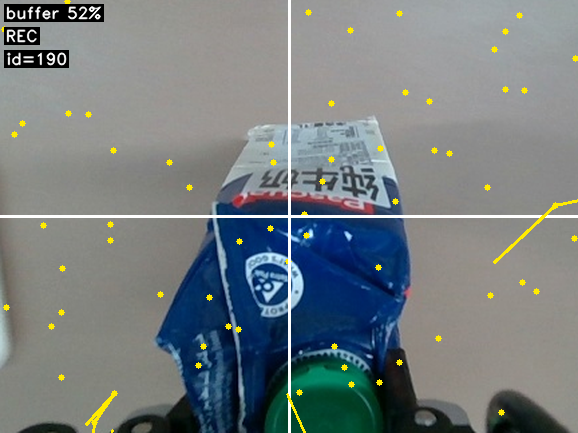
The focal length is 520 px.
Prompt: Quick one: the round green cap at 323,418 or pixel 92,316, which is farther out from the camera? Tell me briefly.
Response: Pixel 92,316 is deeper.

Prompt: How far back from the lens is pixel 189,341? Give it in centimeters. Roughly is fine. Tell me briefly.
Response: That's 14 cm.

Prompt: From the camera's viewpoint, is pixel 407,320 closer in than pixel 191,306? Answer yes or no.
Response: No

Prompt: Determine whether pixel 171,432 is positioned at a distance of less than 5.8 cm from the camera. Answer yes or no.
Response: No

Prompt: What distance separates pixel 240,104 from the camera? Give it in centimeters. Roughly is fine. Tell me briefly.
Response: Pixel 240,104 sits about 42 cm away.

